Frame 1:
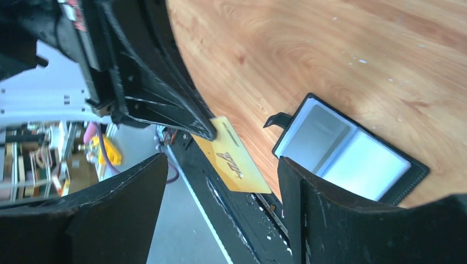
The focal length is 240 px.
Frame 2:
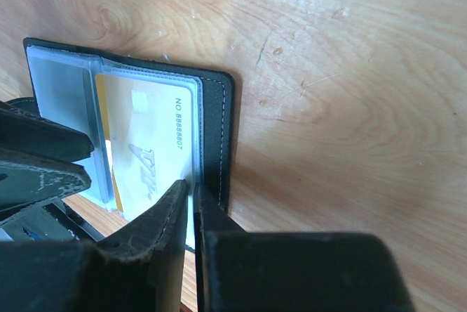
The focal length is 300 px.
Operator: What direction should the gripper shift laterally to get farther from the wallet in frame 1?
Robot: left
